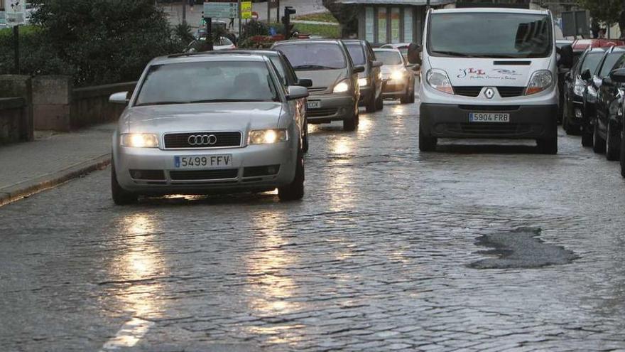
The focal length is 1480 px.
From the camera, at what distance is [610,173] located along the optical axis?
17.0 metres

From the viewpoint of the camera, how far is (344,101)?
26.3 meters

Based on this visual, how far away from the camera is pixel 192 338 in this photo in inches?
282

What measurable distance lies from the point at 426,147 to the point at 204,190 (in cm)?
748

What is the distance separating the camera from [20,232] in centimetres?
1179

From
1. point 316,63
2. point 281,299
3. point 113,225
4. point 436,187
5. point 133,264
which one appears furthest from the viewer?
point 316,63

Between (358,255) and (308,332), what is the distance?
2.76 meters

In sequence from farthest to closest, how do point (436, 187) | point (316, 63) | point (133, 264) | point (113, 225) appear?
point (316, 63), point (436, 187), point (113, 225), point (133, 264)

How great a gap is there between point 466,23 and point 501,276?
40.1 feet

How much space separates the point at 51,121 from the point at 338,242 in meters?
14.7

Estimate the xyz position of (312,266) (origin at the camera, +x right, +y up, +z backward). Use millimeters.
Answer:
(2, -581, -9531)

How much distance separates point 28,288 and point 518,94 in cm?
1223

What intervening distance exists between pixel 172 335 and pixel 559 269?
3.10 m

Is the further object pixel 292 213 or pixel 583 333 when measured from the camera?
pixel 292 213

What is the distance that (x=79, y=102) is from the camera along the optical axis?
2567cm

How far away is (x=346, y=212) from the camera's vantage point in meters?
12.7

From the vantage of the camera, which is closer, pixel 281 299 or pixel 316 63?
pixel 281 299

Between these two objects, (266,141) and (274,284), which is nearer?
(274,284)

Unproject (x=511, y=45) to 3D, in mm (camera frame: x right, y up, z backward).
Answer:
(2765, 1820, -20594)

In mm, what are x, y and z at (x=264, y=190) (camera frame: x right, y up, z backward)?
(-445, -132, -13734)

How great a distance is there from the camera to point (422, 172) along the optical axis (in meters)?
17.0

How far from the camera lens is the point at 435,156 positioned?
1962cm

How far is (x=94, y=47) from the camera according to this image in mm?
31547
